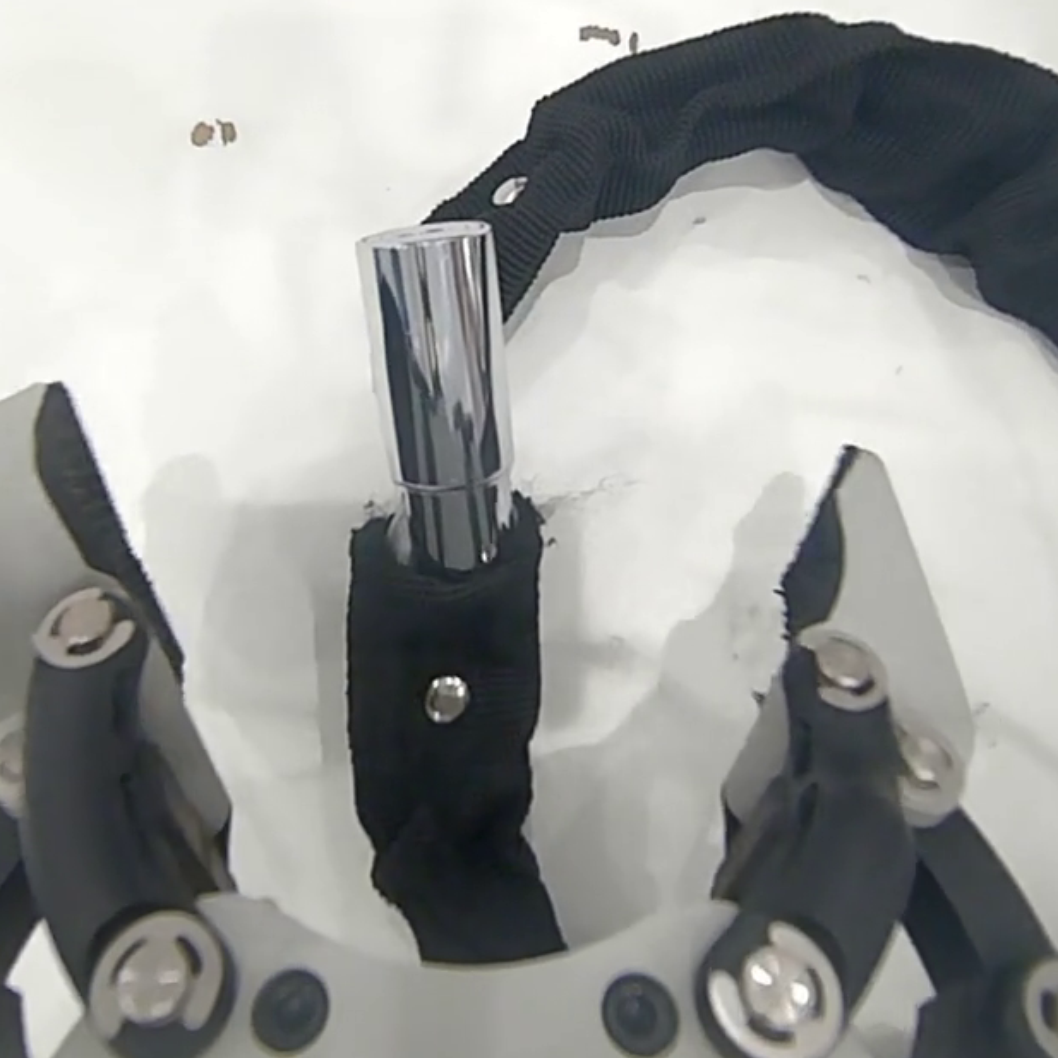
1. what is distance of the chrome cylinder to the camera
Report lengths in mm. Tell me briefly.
The depth at the chrome cylinder is 106 mm.
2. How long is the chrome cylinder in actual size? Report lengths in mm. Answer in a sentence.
The span of the chrome cylinder along its longest direction is 47 mm.
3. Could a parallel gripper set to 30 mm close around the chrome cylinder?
Yes.
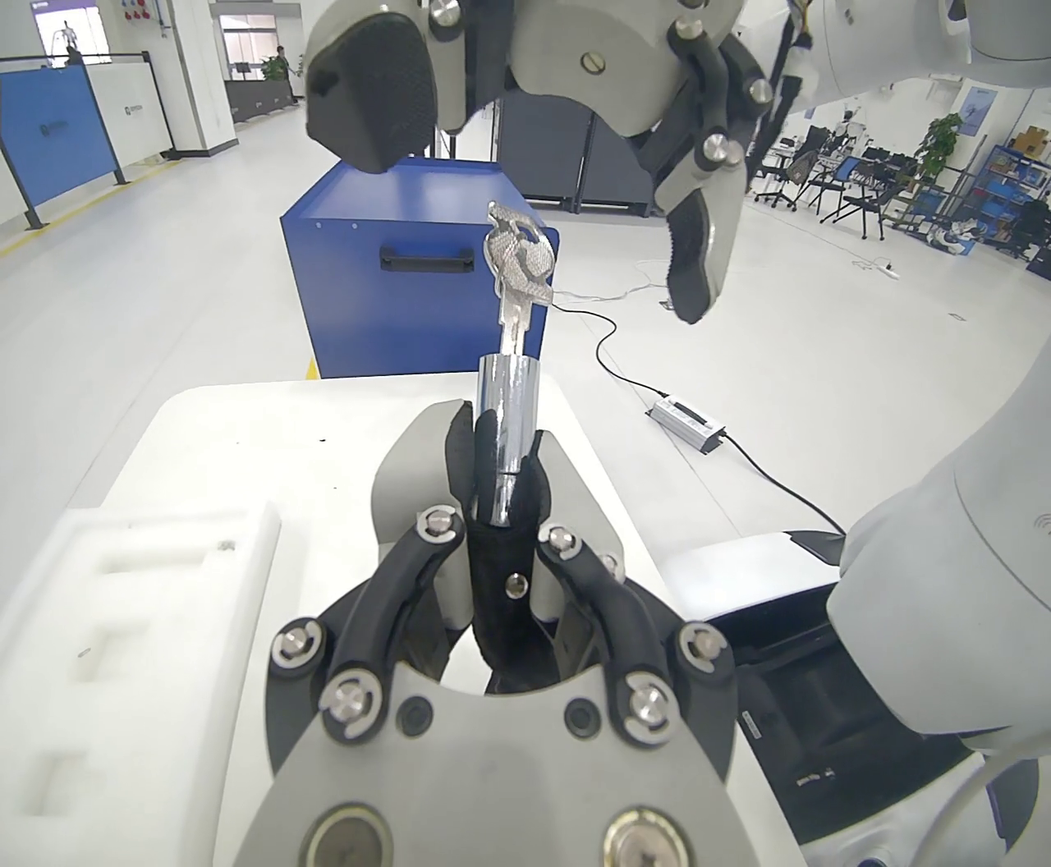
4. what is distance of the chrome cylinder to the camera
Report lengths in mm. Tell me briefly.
The depth at the chrome cylinder is 116 mm.
